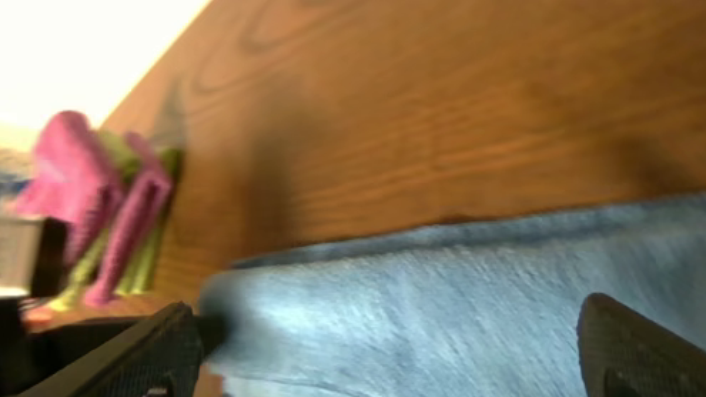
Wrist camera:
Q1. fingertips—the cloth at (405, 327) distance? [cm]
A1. 7.9 centimeters

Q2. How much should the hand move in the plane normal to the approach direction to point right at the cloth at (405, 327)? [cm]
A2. right: 1.0 centimeters, then down: 5.4 centimeters

